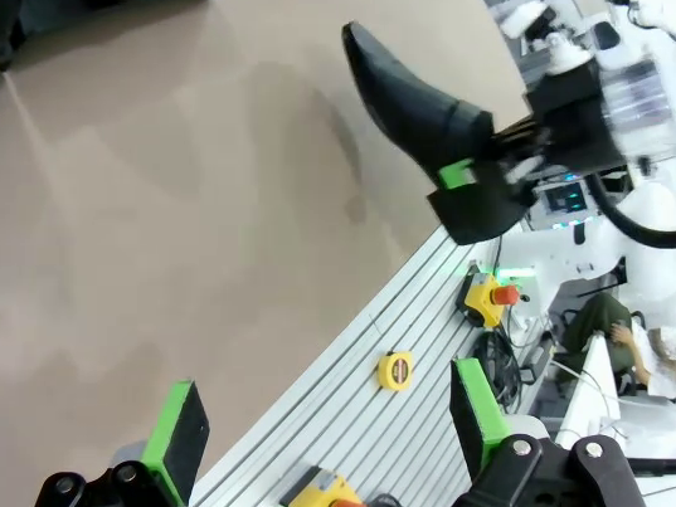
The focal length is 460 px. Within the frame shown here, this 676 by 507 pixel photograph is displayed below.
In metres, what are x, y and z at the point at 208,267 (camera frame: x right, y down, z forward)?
(-0.109, 0.012, 0.376)

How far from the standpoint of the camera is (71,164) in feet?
1.000

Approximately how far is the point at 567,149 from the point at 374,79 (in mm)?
196

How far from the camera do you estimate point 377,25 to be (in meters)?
0.583

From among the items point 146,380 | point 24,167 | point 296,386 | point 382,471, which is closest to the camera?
point 24,167

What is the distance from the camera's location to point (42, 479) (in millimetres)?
252

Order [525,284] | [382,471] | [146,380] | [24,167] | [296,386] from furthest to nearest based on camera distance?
[525,284] > [382,471] > [296,386] > [146,380] > [24,167]

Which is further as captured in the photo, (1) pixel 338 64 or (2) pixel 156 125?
(1) pixel 338 64

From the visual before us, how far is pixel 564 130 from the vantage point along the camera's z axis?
32.6cm

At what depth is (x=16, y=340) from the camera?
0.262m

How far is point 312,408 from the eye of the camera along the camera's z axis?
0.597m

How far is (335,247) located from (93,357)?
263 mm

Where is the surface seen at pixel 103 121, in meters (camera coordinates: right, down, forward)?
(-0.188, -0.107, 0.325)

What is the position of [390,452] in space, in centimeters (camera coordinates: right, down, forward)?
(8.6, 31.7, 68.3)

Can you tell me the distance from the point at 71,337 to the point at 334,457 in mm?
435

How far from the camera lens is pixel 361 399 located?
657mm

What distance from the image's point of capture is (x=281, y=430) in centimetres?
55.9

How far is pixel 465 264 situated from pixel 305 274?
20.52 inches

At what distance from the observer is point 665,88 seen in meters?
0.255

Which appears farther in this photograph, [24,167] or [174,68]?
[174,68]

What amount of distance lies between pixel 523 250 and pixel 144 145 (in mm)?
777

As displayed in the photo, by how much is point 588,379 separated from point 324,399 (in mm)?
822

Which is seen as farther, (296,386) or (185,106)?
(296,386)
